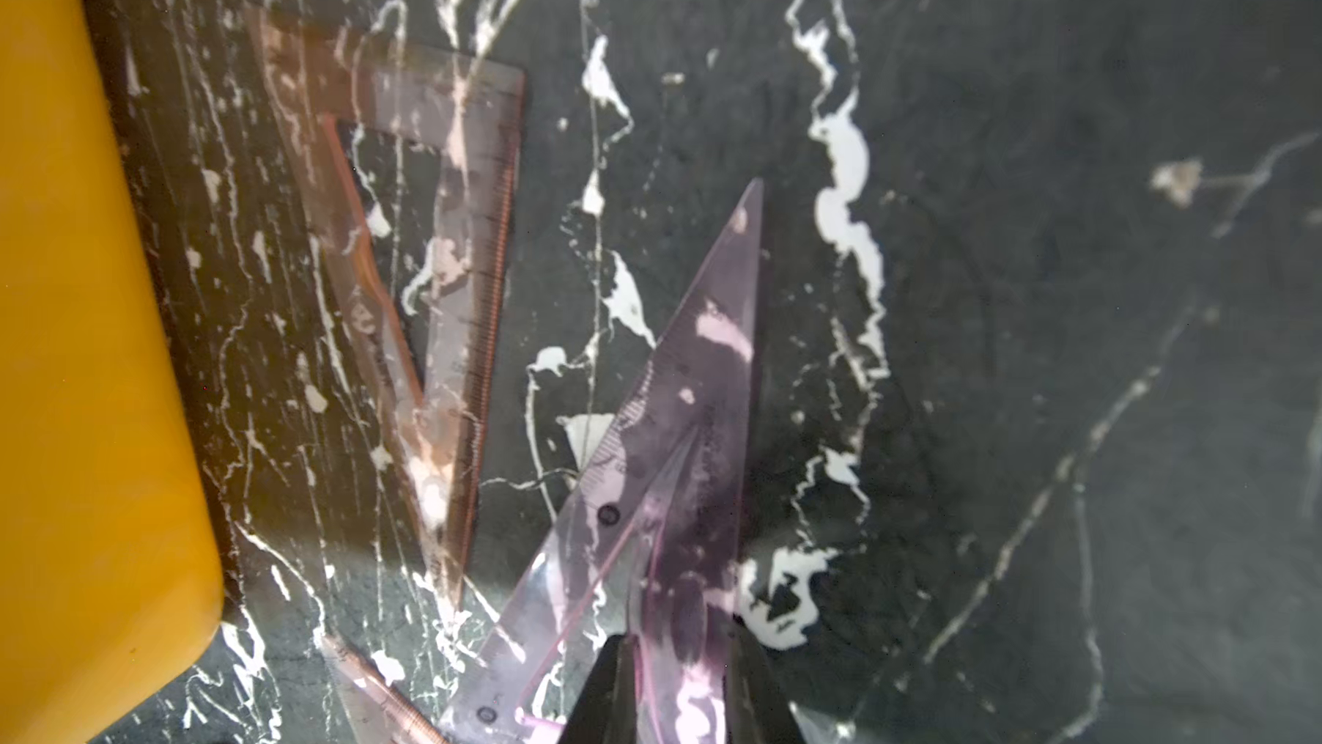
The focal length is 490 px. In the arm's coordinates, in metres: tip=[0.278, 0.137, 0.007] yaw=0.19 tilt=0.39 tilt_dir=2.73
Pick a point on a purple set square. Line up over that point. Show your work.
Purple set square: at (686, 402)
Spot straight below the gripper: (686, 657)
Gap right in the image ≈ 0.000 m
Gap up in the image ≈ 0.049 m
Image right, in the arm's axes = (cos(yaw), sin(yaw)) = (cos(0.19), sin(0.19)) = (0.982, 0.189)
Image up, in the arm's axes = (-sin(yaw), cos(yaw)) = (-0.189, 0.982)
Move = gap right · image right + gap up · image up = 0.000 · (0.982, 0.189) + 0.049 · (-0.189, 0.982) = (-0.009, 0.048) m
New position = tip + move = (0.278, 0.137) + (-0.009, 0.048) = (0.269, 0.185) m
Length of the move = √((-0.009)² + 0.048²) = 0.049 m
Lined up before moving (within 0.02 m)? 0.049 ≥ 0.02, so no
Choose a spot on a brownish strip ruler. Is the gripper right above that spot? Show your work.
Brownish strip ruler: at (412, 722)
Spot straight below the gripper: (686, 657)
Gap right in the image ≈ -0.076 m
Gap up in the image ≈ -0.042 m
Image right, in the arm's axes = (cos(yaw), sin(yaw)) = (cos(0.19), sin(0.19)) = (0.982, 0.189)
Image up, in the arm's axes = (-sin(yaw), cos(yaw)) = (-0.189, 0.982)
Move = gap right · image right + gap up · image up = -0.076 · (0.982, 0.189) + (-0.042) · (-0.189, 0.982) = (-0.067, -0.056) m
New position = tip + move = (0.278, 0.137) + (-0.067, -0.056) = (0.211, 0.081) m
Length of the move = √((-0.067)² + (-0.056)²) = 0.087 m
Lined up (within 0.02 m)? 0.087 ≥ 0.02, so no
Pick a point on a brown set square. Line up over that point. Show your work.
Brown set square: at (471, 237)
Spot straight below the gripper: (686, 657)
Gap right in the image ≈ -0.041 m
Gap up in the image ≈ 0.073 m
Image right, in the arm's axes = (cos(yaw), sin(yaw)) = (cos(0.19), sin(0.19)) = (0.982, 0.189)
Image up, in the arm's axes = (-sin(yaw), cos(yaw)) = (-0.189, 0.982)
Move = gap right · image right + gap up · image up = -0.041 · (0.982, 0.189) + 0.073 · (-0.189, 0.982) = (-0.054, 0.064) m
New position = tip + move = (0.278, 0.137) + (-0.054, 0.064) = (0.224, 0.201) m
Length of the move = √((-0.054)² + 0.064²) = 0.084 m
Lined up before moving (within 0.02 m)? 0.084 ≥ 0.02, so no
